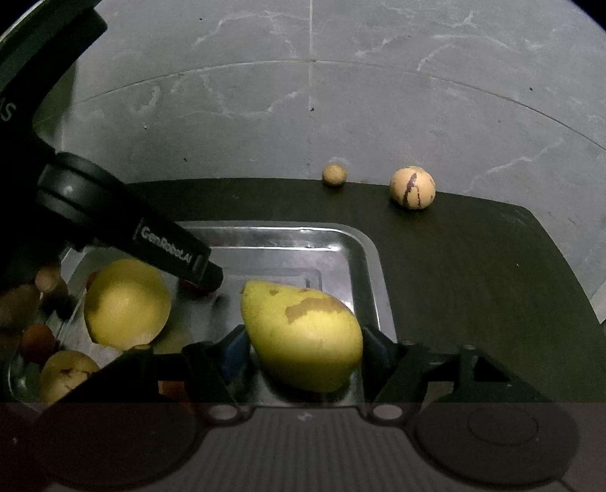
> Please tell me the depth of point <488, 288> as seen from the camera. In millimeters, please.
In camera coordinates, point <488, 288> has a depth of 205 mm.
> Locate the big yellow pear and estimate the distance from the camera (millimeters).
<303, 335>, 113 mm
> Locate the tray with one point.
<364, 265>
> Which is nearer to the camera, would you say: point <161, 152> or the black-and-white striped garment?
I can't find the black-and-white striped garment in this picture.
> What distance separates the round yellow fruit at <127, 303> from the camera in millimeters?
Relative to the camera, the round yellow fruit at <127, 303> sits at a depth of 136 mm.
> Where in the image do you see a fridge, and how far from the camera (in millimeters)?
I'd need a view that shows the fridge, and this one doesn't.
